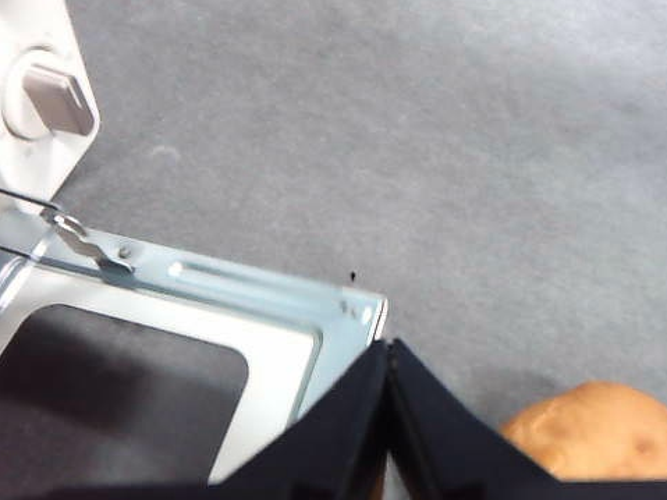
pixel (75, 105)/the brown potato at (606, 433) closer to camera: brown potato at (606, 433)
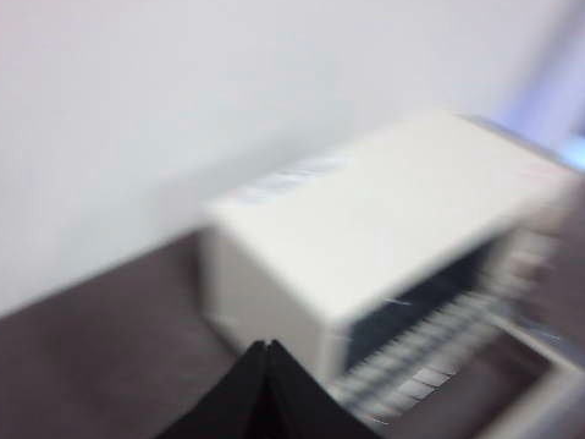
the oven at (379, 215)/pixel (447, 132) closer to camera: oven at (379, 215)
